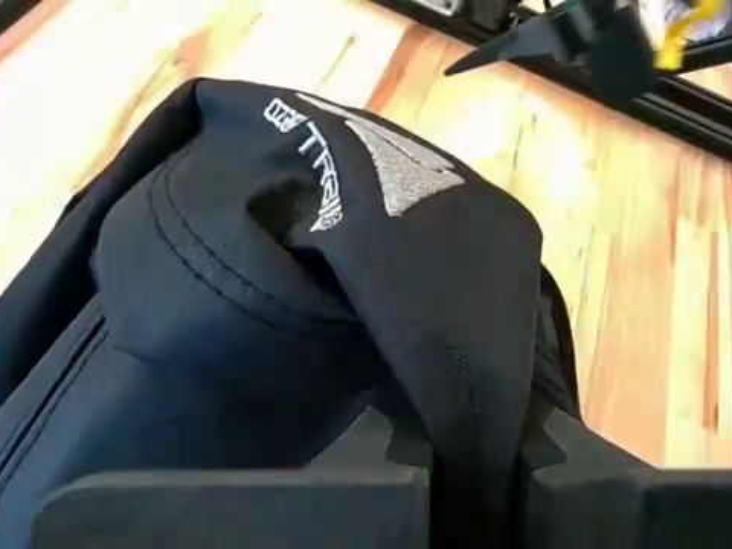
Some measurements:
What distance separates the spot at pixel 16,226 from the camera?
That's 14.2 in.

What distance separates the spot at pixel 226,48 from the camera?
That's 18.5 in.

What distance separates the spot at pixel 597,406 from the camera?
That's 14.6 in.

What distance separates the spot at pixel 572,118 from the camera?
That's 20.1 in.

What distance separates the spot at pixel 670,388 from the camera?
That's 15.3 in.

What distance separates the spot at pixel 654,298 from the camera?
That's 16.8 in.

